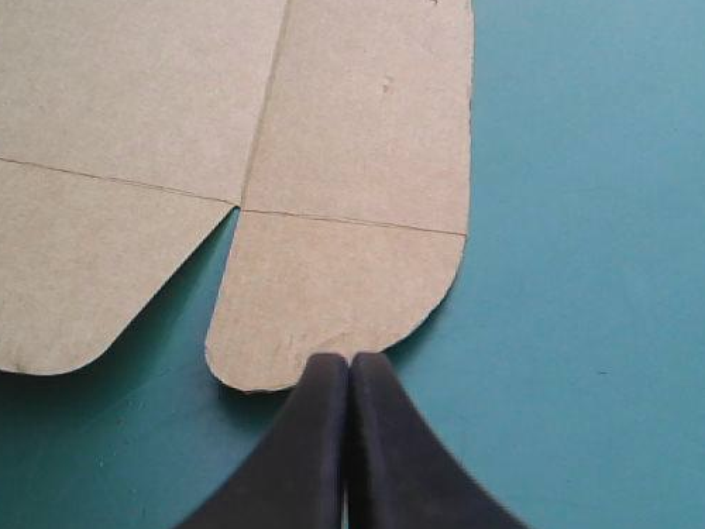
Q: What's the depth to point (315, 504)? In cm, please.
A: I'd estimate 8 centimetres.
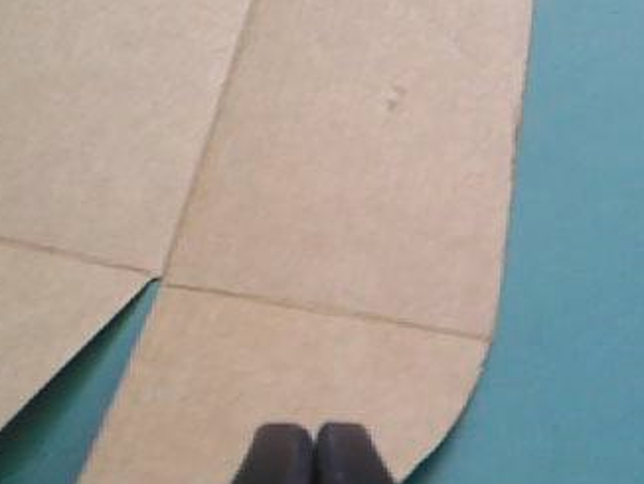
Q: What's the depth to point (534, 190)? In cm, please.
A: I'd estimate 31 centimetres.
